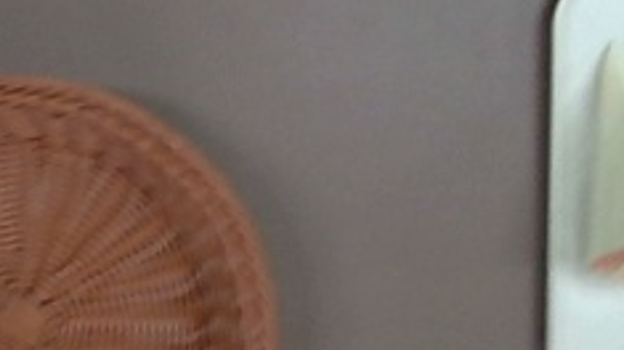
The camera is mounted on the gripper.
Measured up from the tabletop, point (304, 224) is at 0 millimetres.
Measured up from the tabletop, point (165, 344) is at 15 millimetres.
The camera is 617 millimetres above the tabletop.
